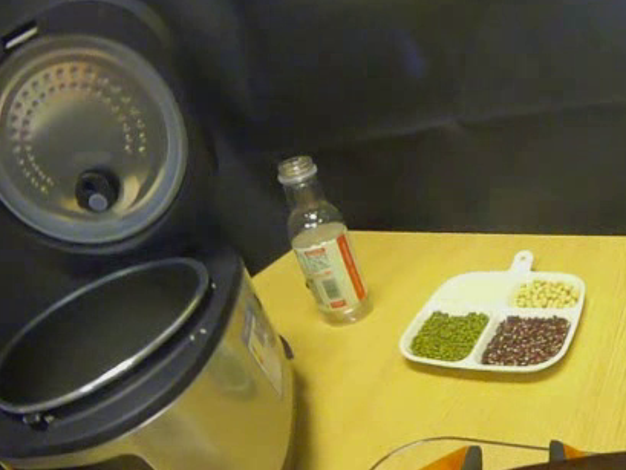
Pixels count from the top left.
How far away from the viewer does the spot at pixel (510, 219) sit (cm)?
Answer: 64.2 centimetres
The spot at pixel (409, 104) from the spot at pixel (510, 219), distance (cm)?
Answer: 23.3 centimetres
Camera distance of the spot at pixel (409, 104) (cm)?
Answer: 65.3 centimetres
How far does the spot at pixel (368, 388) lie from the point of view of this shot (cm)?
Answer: 44.6 centimetres
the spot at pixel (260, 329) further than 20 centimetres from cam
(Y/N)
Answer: Y
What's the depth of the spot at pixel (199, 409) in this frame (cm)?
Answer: 28.1 centimetres
